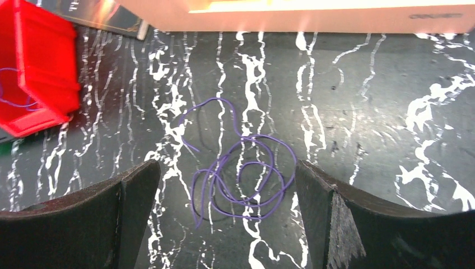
For the fingers to line up with the dark book located at <101, 14>, the hand should shift 190 millimeters to the left.
I need to move sideways to line up with the red bin located at <38, 73>, and the move is 254 millimeters to the left.
In the pointing direction, the distance still to close between the jaws and the red bin located at <38, 73> is 190 millimeters.
The along-axis distance from the fingertips to the dark book located at <101, 14> works out to 288 millimeters.
